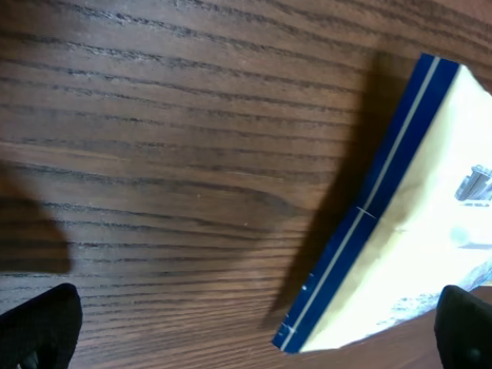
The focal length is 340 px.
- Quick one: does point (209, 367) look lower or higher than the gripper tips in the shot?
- Point (209, 367) is lower in the shot.
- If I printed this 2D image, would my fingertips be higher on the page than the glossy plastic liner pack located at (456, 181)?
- No.
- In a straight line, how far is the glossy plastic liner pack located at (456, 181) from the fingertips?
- It measures 9.2 cm.
